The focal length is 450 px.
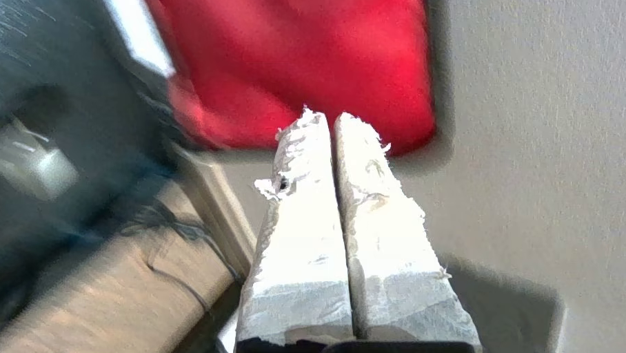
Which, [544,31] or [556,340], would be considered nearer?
[544,31]

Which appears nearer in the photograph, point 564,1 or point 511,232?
point 564,1

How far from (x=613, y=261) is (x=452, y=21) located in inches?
7.59

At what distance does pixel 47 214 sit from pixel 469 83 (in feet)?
0.92

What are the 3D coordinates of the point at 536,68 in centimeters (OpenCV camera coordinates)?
(11.7, -5.6, 23.5)

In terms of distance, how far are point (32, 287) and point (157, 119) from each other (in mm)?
142

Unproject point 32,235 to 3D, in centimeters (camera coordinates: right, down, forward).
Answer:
(-18.3, 3.8, 28.3)

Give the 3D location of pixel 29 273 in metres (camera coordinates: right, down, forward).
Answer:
(-0.187, 0.064, 0.287)

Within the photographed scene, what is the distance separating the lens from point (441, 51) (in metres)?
0.25

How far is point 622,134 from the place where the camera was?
0.24 meters

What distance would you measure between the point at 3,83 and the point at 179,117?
0.12 meters

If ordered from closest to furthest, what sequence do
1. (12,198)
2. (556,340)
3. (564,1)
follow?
(564,1)
(12,198)
(556,340)

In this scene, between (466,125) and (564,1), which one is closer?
(564,1)

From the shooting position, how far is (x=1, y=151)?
0.838ft

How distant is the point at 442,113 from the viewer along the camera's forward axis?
0.923ft

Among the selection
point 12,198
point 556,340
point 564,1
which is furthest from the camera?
point 556,340

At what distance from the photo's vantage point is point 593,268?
12.21 inches

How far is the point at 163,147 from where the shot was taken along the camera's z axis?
34.3cm

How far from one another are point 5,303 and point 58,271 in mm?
36

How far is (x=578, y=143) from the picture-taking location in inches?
9.95

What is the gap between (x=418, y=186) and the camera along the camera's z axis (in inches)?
13.24

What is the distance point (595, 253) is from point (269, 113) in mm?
236

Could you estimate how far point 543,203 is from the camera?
0.958ft
